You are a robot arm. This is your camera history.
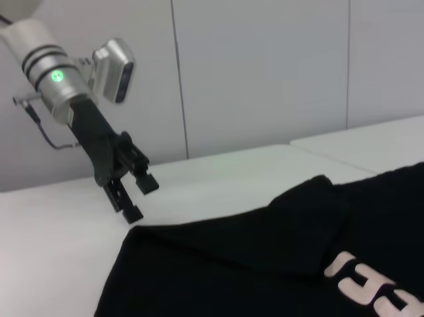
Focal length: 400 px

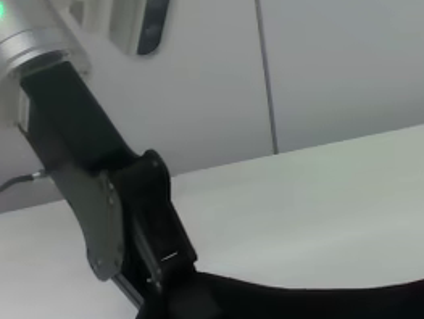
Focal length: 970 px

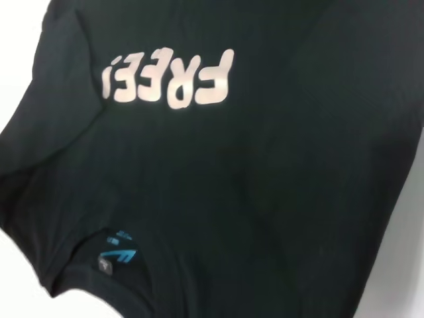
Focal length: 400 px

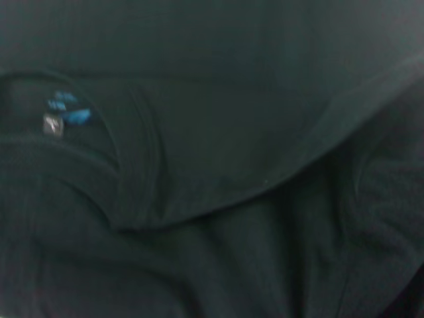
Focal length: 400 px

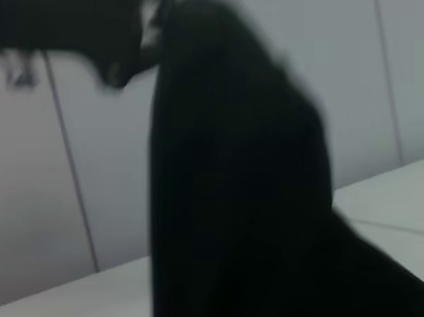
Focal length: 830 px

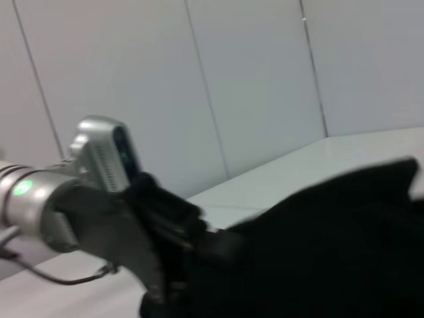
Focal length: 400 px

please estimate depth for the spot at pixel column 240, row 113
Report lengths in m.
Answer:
1.127 m.
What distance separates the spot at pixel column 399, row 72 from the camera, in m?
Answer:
1.094 m.
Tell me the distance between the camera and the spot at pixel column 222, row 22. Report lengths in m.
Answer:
1.086 m.
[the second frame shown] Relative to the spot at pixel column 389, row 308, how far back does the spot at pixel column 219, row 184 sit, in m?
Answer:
0.281 m.
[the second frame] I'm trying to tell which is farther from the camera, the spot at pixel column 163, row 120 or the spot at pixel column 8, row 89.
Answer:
The spot at pixel column 163, row 120.
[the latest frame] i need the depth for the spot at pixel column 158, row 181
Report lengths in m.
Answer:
0.979 m.
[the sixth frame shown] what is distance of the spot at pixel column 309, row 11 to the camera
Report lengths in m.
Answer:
1.233 m.
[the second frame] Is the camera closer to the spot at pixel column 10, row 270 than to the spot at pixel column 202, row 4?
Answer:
Yep.
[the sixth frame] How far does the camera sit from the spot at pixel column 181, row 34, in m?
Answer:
1.012 m.
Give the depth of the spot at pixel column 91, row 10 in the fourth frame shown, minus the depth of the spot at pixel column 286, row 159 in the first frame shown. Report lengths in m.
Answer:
-0.412 m.
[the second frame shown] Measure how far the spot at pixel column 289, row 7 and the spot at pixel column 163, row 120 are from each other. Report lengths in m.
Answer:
0.146 m.
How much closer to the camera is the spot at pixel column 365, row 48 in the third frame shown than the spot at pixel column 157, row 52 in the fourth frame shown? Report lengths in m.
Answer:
0.046 m.
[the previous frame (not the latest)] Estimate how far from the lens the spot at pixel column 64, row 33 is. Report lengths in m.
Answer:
0.546 m.
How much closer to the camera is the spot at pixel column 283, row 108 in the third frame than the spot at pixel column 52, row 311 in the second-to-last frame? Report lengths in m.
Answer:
0.440 m.
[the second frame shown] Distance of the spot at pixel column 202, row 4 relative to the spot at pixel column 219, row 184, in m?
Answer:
0.167 m.
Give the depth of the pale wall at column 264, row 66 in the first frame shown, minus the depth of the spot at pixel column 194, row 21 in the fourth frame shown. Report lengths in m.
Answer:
0.574 m.
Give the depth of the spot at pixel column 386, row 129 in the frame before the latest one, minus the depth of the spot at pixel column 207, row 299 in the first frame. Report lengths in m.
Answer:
0.692 m.
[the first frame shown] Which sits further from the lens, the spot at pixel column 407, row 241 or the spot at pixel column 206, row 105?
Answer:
The spot at pixel column 206, row 105.
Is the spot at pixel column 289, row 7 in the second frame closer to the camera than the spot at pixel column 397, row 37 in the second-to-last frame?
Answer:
Yep.
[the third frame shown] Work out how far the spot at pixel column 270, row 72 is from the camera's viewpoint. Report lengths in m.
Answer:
0.305 m.
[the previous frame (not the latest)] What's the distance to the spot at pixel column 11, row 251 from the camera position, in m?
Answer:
0.848 m.
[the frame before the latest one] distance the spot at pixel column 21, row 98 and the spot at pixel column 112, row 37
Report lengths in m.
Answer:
0.320 m.
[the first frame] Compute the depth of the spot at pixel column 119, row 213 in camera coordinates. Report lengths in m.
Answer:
0.561 m.
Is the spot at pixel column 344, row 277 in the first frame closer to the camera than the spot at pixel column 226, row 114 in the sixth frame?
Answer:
Yep.
